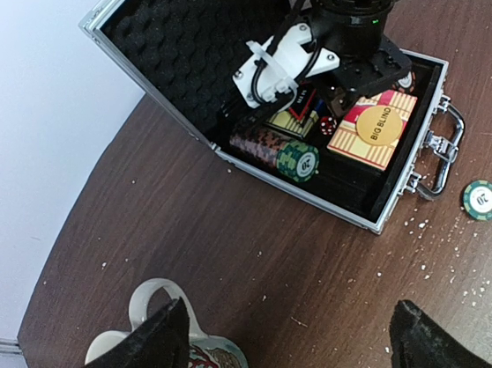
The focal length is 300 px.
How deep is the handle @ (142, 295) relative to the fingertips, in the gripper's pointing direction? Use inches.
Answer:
2.8in
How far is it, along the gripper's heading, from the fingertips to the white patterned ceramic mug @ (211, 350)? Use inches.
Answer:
2.7in
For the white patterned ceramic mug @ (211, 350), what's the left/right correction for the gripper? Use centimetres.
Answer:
6.8cm left
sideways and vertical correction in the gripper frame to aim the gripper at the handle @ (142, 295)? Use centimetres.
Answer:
11.1cm left, 8.2cm down
